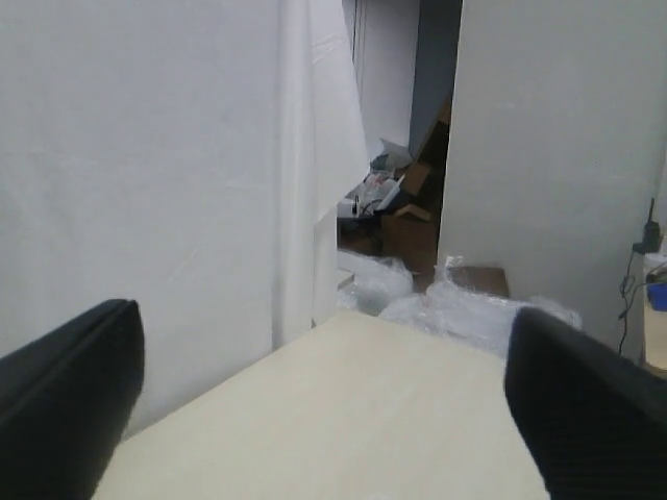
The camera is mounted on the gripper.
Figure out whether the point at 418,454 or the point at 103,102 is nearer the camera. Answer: the point at 103,102
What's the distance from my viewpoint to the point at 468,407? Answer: approx. 88.1 cm
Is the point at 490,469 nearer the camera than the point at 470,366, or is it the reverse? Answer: the point at 490,469
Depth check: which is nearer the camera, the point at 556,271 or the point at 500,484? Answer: the point at 500,484
